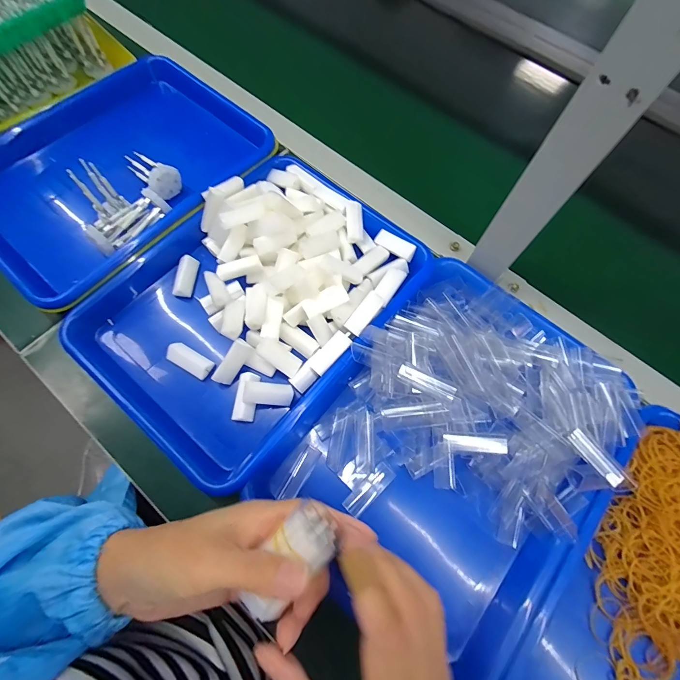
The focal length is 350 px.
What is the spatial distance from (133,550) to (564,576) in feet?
1.072

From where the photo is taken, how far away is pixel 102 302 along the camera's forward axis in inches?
14.47

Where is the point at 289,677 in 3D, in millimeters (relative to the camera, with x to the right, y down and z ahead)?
(-29, 193, 201)

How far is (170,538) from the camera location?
22.4 cm

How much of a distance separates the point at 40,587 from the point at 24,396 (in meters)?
1.068

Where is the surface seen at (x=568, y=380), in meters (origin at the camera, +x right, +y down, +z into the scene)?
(0.220, 0.039, 0.337)

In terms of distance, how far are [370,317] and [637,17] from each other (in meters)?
0.256

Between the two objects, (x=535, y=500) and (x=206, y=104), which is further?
(x=206, y=104)

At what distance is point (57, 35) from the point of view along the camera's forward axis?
0.489 m

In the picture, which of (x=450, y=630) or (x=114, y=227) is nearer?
(x=450, y=630)

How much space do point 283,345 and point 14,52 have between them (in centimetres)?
50.9

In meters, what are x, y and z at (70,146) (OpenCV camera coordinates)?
(-0.352, -0.253, 0.458)

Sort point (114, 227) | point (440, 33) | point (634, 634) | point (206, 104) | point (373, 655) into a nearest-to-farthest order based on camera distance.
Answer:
1. point (373, 655)
2. point (634, 634)
3. point (114, 227)
4. point (206, 104)
5. point (440, 33)

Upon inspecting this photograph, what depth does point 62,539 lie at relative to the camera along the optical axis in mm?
234

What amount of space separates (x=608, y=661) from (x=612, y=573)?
65 mm

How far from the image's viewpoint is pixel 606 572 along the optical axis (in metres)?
0.302

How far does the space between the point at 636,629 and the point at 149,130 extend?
2.601 feet

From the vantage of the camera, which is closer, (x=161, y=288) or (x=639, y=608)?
(x=639, y=608)

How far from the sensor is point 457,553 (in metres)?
0.326

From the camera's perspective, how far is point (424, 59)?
158.1 cm

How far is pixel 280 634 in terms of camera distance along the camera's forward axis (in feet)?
0.690

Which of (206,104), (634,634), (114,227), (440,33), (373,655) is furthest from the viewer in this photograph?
(440,33)

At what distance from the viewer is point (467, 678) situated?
269 mm
